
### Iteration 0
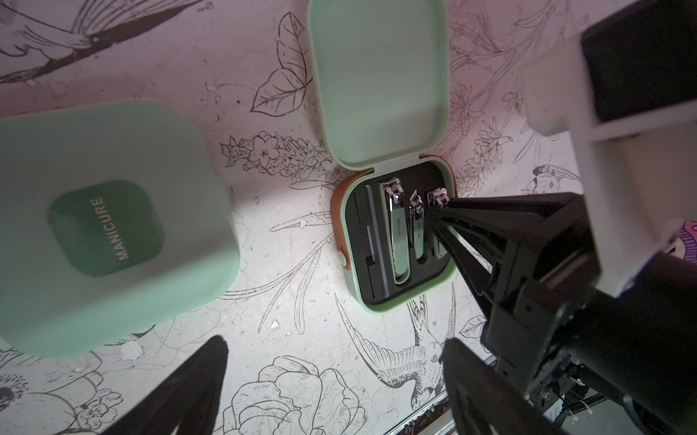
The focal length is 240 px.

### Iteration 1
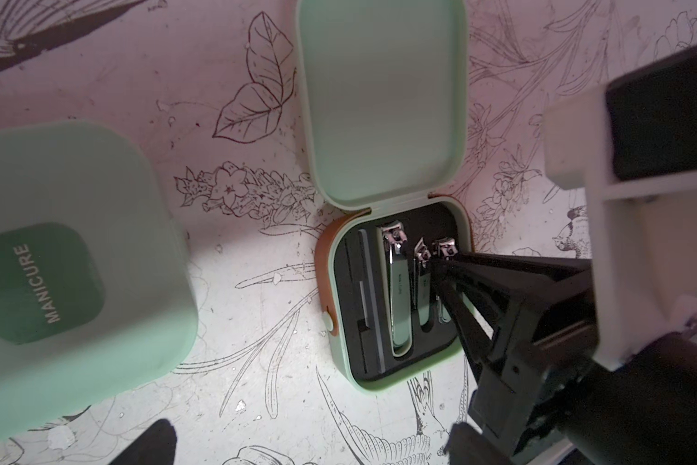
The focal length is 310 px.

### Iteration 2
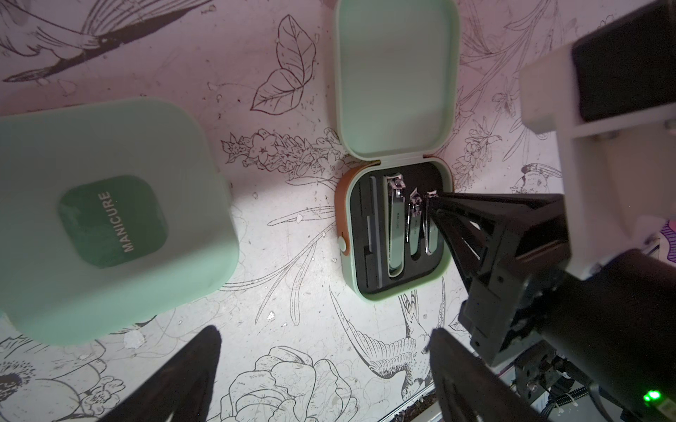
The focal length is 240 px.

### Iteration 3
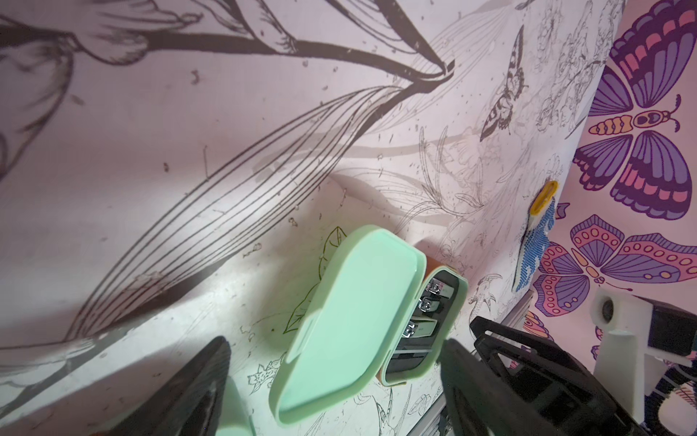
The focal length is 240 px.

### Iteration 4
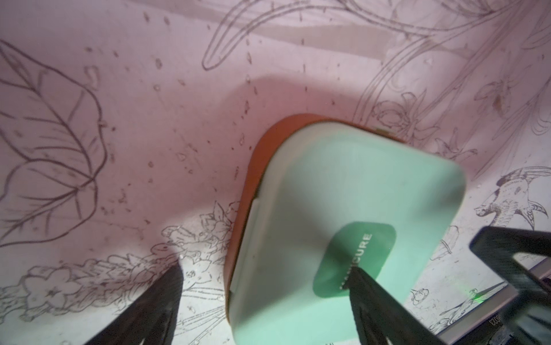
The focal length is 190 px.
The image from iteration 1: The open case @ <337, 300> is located 9.6 centimeters from the end effector's fingertips.

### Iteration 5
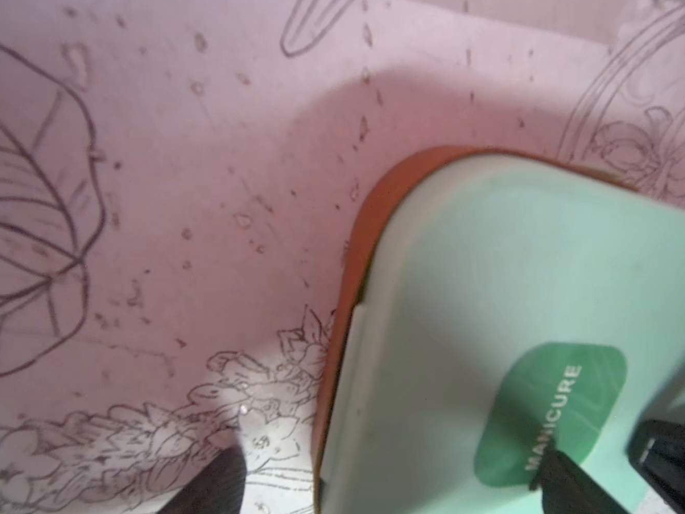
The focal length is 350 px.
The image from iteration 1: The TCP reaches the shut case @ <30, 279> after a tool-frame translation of 11.0 centimeters left, 2.9 centimeters up and 4.3 centimeters forward.
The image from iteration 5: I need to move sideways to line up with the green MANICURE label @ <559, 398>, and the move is 4.1 centimeters right.
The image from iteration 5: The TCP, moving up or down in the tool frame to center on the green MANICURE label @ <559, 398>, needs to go 2.3 centimeters up.
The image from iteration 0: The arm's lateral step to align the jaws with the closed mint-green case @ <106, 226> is 11.3 centimeters left.
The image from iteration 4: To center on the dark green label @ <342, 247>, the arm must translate right.
